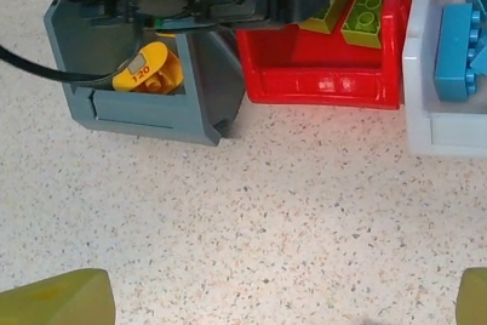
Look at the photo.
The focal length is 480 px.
> Swiping on a touchscreen showing this image from the green brick at (362, 26) straight over to the blue brick at (459, 33), would the swipe go left or right?
right
> Would pulling the blue brick at (459, 33) to the left bring it closer to the centre of the photo?
yes
